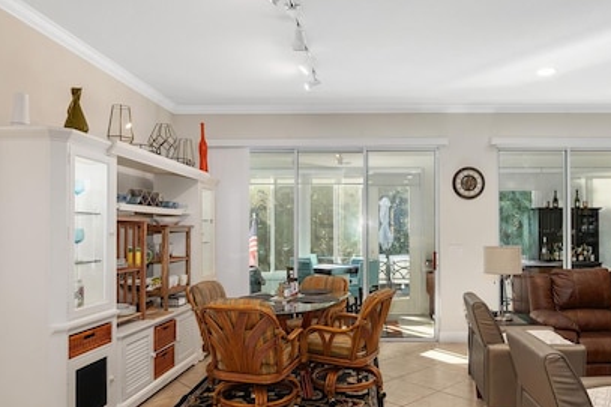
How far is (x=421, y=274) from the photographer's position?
5658 mm

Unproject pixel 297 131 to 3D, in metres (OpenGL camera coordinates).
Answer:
(-0.06, 0.86, -5.65)

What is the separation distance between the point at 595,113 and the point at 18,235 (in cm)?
576

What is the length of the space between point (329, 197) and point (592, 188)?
325 centimetres

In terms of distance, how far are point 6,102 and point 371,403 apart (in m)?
3.26

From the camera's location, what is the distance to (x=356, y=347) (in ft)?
11.1

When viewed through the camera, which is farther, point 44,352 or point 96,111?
point 96,111

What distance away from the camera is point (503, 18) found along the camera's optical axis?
3132mm

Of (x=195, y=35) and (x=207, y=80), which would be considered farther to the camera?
(x=207, y=80)

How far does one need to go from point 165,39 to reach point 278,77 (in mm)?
1122

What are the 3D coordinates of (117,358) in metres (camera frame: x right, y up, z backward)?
(-1.32, -1.12, -3.41)

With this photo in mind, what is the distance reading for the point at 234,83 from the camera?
4.83 meters

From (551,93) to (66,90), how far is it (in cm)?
458

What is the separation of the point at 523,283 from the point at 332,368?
199 cm

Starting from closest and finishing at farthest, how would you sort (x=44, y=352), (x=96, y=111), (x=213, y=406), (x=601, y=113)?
(x=44, y=352)
(x=213, y=406)
(x=96, y=111)
(x=601, y=113)

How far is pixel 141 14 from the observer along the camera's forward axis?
3.39 m

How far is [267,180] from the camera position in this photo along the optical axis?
586 cm

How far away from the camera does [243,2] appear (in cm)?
312

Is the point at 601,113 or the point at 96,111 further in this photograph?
the point at 601,113

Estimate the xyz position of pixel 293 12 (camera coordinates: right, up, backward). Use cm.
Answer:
(-6, 125, -313)

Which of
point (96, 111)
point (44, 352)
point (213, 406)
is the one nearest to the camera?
point (44, 352)

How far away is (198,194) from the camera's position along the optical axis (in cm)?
504

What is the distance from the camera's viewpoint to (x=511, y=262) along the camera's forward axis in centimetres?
391
